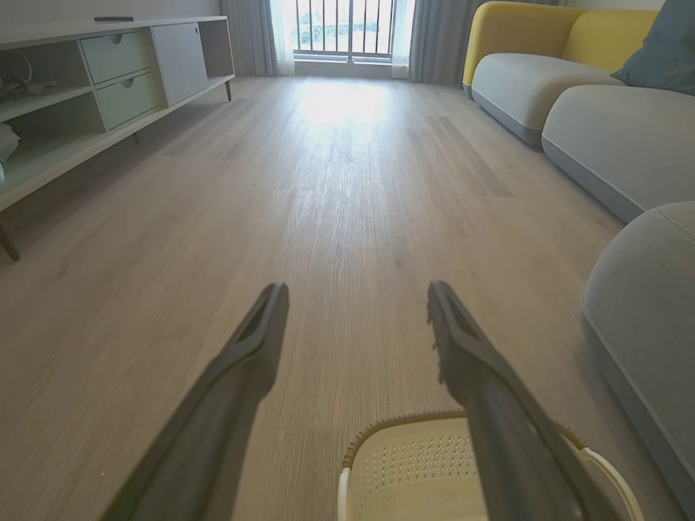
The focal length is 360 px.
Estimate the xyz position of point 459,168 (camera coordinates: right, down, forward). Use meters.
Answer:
(0.476, -0.395, 1.480)

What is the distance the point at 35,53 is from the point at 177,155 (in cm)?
58.0

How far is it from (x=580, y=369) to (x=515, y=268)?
31.7 centimetres

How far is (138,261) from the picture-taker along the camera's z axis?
3.126ft

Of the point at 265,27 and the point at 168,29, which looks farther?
the point at 265,27

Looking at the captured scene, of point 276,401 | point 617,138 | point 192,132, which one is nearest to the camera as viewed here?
point 276,401

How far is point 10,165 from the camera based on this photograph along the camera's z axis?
0.990 metres

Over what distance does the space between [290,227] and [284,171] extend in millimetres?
436

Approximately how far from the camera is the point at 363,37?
312.2cm

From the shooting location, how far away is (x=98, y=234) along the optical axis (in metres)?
1.054

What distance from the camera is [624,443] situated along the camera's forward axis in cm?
55.0

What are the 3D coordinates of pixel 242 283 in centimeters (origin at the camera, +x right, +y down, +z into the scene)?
(-25.6, 5.5, 88.1)

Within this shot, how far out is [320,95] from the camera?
257.7 cm

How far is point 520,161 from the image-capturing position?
61.45 inches

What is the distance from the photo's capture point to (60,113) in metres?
1.157

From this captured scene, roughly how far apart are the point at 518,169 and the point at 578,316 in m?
0.906

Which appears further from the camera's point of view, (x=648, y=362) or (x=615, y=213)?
(x=615, y=213)

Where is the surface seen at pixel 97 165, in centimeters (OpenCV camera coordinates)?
(-101.7, -38.8, 146.4)

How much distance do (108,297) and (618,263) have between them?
1.041 metres

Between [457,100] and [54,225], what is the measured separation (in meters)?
2.503

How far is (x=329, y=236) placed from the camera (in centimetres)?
104.8

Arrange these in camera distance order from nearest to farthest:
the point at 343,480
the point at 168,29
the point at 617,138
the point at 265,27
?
the point at 343,480 → the point at 617,138 → the point at 168,29 → the point at 265,27

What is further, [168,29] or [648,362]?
[168,29]
